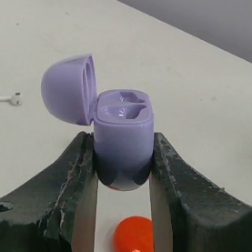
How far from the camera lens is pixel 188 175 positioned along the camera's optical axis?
0.323 feet

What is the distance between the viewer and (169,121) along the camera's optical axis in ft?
1.659

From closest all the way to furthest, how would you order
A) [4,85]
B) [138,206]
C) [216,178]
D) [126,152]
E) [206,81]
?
[126,152]
[138,206]
[216,178]
[4,85]
[206,81]

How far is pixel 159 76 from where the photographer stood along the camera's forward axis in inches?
23.45

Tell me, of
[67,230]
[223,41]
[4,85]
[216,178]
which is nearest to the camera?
[67,230]

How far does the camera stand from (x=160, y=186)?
98mm

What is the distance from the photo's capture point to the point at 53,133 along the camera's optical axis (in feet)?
1.413

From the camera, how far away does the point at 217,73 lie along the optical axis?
2.145 ft

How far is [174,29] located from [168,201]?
72.3cm

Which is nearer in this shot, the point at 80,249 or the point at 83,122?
the point at 80,249

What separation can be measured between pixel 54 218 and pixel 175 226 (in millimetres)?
22

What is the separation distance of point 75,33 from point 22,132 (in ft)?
0.918

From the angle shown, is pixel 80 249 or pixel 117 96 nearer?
pixel 80 249

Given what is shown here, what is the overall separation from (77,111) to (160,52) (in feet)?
1.854

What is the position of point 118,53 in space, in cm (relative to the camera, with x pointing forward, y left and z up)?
(61.8, 1.3, 12.8)

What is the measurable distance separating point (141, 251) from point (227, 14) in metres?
0.580

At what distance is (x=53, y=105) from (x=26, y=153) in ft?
0.962

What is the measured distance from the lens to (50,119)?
0.447 metres

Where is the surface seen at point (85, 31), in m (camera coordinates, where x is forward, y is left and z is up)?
(0.651, 0.074, 0.176)

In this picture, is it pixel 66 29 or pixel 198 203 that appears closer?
pixel 198 203

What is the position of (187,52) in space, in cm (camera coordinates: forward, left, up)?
(69.0, -12.1, 14.4)

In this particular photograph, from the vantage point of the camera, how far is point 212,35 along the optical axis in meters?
0.779

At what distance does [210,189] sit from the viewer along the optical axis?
89mm
